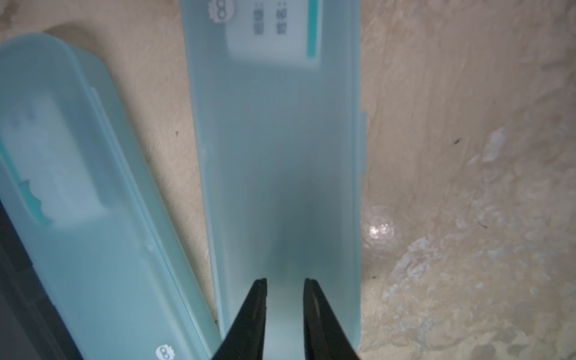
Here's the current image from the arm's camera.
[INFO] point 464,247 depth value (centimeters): 10.7
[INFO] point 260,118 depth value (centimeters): 10.3
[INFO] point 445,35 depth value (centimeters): 9.3
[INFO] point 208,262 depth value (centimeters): 12.3
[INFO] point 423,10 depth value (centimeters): 9.3
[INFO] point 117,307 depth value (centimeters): 11.4
